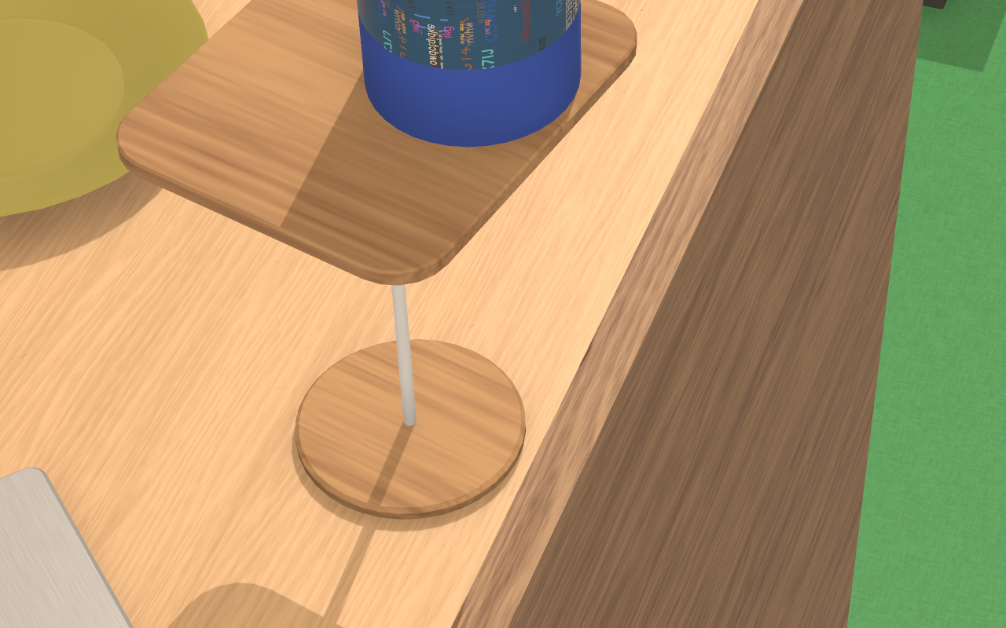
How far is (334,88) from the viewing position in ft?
3.267

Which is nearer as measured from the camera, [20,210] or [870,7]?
[20,210]

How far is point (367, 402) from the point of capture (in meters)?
1.159

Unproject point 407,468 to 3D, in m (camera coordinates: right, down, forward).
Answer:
(-0.044, 0.071, 1.130)

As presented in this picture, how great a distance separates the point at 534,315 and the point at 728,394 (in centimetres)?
11.0

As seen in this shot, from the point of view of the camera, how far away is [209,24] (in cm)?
136.5

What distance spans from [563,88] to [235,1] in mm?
449

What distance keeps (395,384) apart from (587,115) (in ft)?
0.714

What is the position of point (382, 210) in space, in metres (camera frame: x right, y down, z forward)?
(-0.046, -0.040, 0.946)

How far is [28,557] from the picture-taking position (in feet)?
3.595

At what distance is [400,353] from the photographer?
1112mm

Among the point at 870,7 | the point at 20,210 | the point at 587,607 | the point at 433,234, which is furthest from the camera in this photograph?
the point at 870,7

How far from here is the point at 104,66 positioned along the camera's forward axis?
133.7 centimetres

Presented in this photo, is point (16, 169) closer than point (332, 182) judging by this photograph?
No

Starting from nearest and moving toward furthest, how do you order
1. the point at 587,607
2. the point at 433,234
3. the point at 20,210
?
the point at 433,234 → the point at 587,607 → the point at 20,210

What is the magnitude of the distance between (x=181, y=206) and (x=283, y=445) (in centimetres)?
17.4

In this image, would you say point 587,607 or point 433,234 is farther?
point 587,607

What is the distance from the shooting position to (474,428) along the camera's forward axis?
1.146 meters

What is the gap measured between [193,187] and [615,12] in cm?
19.5

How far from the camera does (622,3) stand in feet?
4.486

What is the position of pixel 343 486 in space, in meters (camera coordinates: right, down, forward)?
(-0.073, 0.079, 1.124)

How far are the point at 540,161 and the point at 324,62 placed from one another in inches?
4.09

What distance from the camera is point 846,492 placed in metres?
1.796
